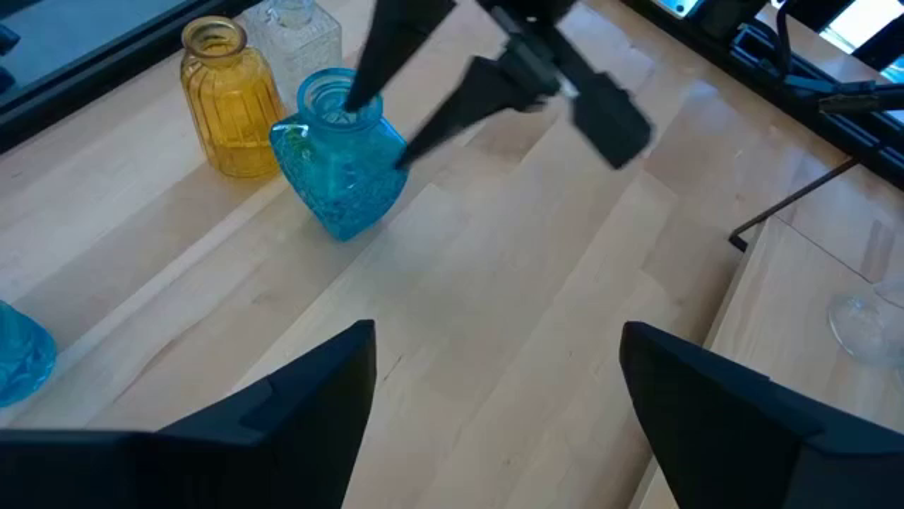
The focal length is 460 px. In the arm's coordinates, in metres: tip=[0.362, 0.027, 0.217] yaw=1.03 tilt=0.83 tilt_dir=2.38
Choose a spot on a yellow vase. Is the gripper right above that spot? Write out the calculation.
Yellow vase: at (228, 77)
Going straight down, the gripper lands at: (396, 431)
Offset right in the picture ≈ -0.127 m
Offset up in the picture ≈ 0.196 m
Picture right, in the arm's axes = (cos(yaw), sin(yaw)) = (cos(1.03), sin(1.03)) = (0.515, 0.857)
Picture up, in the arm's axes = (-sin(yaw), cos(yaw)) = (-0.857, 0.515)
Move = offset right × picture right + offset up × picture up = -0.127 × (0.515, 0.857) + 0.196 × (-0.857, 0.515) = (-0.233, -0.008) m
New position = tip + move = (0.362, 0.027) + (-0.233, -0.008) = (0.129, 0.019) m
Length of the move = √((-0.233)² + (-0.008)²) = 0.233 m
Lined up (within 0.02 m)? 0.233 ≥ 0.02, so no
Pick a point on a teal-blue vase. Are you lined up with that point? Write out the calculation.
Teal-blue vase: at (336, 147)
Going straight down, the gripper lands at: (396, 431)
Offset right in the picture ≈ -0.054 m
Offset up in the picture ≈ 0.144 m
Picture right, in the arm's axes = (cos(yaw), sin(yaw)) = (cos(1.03), sin(1.03)) = (0.515, 0.857)
Picture up, in the arm's axes = (-sin(yaw), cos(yaw)) = (-0.857, 0.515)
Move = offset right × picture right + offset up × picture up = -0.054 × (0.515, 0.857) + 0.144 × (-0.857, 0.515) = (-0.151, 0.028) m
New position = tip + move = (0.362, 0.027) + (-0.151, 0.028) = (0.211, 0.055) m
Length of the move = √((-0.151)² + 0.028²) = 0.154 m
Lined up (within 0.02 m)? 0.154 ≥ 0.02, so no
